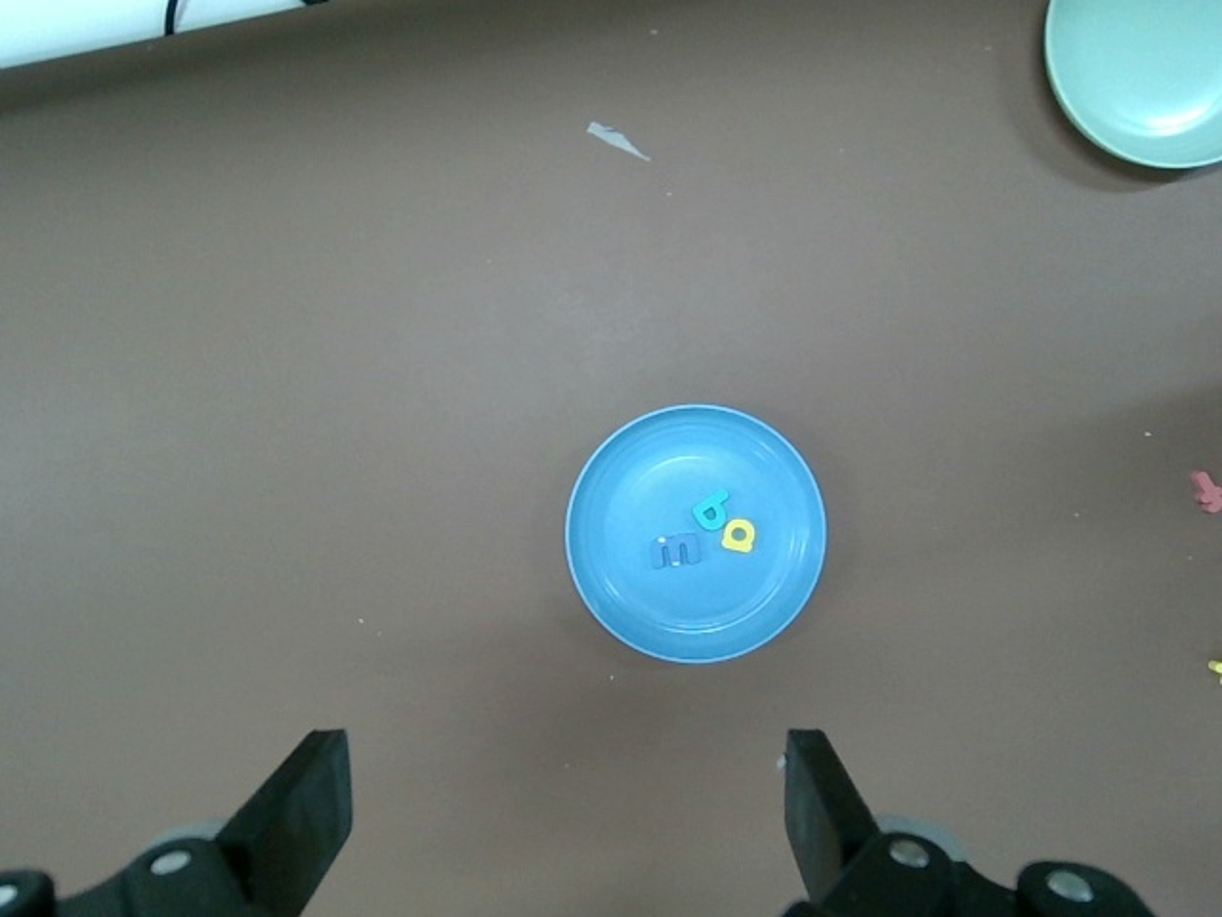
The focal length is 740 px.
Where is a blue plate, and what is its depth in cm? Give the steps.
Pixel: (697, 524)
Endpoints: (566, 533), (825, 533)
Apparent span = 825 − 566 = 259 px
Real span ≈ 19.7 cm
Depth = focal length × real span ÷ apparent span = 740 × 19.7 ÷ 259 = 56.3 cm
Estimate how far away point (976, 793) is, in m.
0.589
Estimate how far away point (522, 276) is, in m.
0.578
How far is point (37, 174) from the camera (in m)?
0.579
